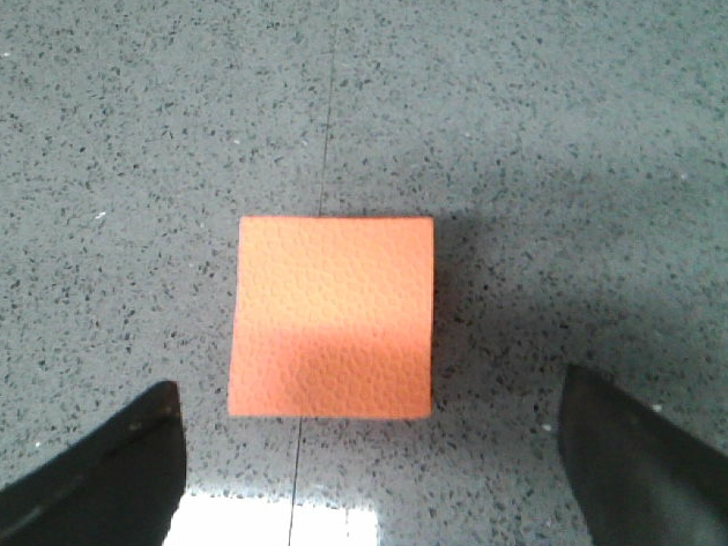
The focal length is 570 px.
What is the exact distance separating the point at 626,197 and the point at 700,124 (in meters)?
0.04

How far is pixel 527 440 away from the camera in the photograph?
218 mm

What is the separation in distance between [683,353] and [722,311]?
0.076 feet

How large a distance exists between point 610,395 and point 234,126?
20.0 cm

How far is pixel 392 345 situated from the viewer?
16.8cm

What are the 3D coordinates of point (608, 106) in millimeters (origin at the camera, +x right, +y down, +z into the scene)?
(103, -70, 241)

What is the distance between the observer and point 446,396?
0.22m

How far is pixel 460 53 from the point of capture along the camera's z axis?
9.83 inches

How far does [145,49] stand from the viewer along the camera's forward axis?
0.26 metres

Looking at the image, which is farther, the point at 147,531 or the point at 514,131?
the point at 514,131

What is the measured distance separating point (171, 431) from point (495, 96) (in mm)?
197

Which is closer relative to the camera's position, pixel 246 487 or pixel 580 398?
pixel 580 398

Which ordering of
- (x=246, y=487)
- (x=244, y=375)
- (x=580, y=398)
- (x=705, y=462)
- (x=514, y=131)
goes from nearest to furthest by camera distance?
(x=705, y=462) → (x=580, y=398) → (x=244, y=375) → (x=246, y=487) → (x=514, y=131)

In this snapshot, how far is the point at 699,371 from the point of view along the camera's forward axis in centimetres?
21.9

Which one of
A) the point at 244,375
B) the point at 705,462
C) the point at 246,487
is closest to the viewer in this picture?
the point at 705,462

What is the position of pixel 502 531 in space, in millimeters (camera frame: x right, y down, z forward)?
(51, 95, 213)

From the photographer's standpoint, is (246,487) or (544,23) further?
(544,23)

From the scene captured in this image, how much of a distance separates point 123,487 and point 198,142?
18.7 cm

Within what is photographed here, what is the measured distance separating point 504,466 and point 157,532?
148 mm

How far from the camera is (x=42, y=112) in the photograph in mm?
256

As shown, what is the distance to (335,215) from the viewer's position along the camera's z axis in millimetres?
240

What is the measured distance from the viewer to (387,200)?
23.9 centimetres

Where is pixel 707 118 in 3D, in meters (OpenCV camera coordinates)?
(0.142, -0.064, 0.237)
